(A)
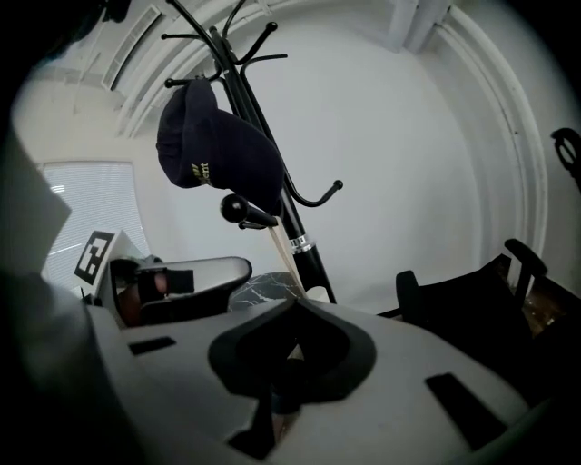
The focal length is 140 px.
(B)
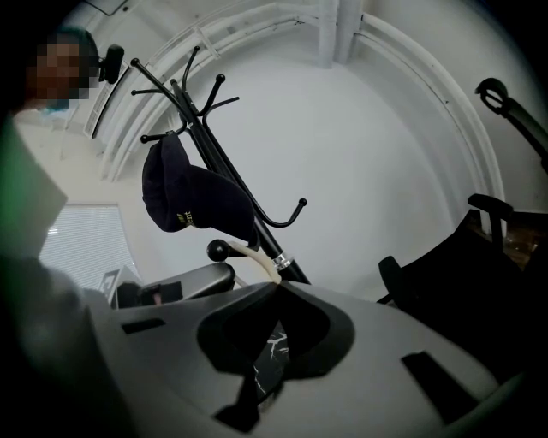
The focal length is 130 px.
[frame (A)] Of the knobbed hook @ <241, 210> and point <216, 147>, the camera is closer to the knobbed hook @ <241, 210>.
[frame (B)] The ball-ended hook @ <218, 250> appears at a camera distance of 116 millimetres.
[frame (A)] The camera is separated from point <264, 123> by 201 millimetres.
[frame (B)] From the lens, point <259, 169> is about 854 millimetres away.
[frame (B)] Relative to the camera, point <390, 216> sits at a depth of 711 millimetres.
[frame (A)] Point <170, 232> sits 1144 millimetres from the camera.
